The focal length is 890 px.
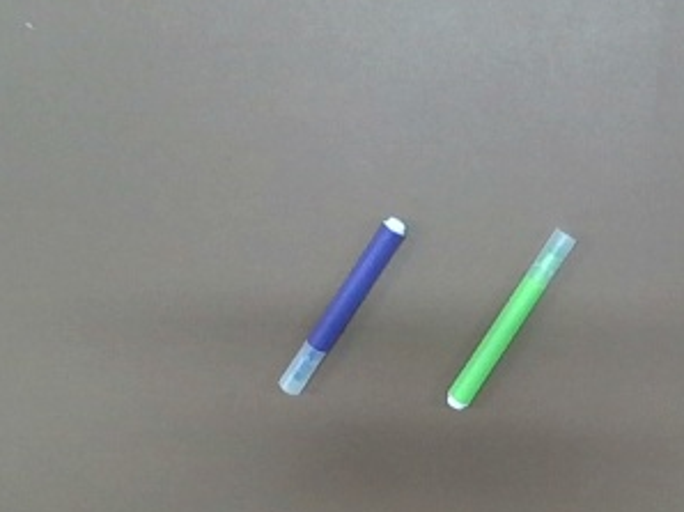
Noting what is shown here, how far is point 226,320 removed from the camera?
0.592 meters

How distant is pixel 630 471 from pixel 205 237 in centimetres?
31.7

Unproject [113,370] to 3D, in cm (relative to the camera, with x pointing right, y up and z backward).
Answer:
(-15.0, -7.7, -60.9)

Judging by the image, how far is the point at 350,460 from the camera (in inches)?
23.38

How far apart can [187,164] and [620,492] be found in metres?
0.354

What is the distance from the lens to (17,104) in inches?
23.26

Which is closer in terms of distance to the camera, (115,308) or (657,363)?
(657,363)

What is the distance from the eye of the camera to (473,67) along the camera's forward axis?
1.784 ft

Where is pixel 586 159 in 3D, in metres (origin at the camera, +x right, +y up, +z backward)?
(0.152, 0.060, -0.541)

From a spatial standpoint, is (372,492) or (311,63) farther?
(372,492)

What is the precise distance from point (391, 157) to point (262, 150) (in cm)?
8.1

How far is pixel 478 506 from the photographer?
58.5cm

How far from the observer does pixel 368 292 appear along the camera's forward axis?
0.575 m

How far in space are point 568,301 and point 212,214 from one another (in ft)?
0.768

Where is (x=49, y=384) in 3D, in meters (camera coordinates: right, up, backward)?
(-0.194, -0.086, -0.617)

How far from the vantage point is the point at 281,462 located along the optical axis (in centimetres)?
60.1

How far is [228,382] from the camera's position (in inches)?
23.54

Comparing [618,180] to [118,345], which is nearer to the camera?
[618,180]

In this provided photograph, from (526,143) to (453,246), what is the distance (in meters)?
0.079

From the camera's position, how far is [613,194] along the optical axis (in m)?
0.542

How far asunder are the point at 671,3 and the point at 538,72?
8.9 cm
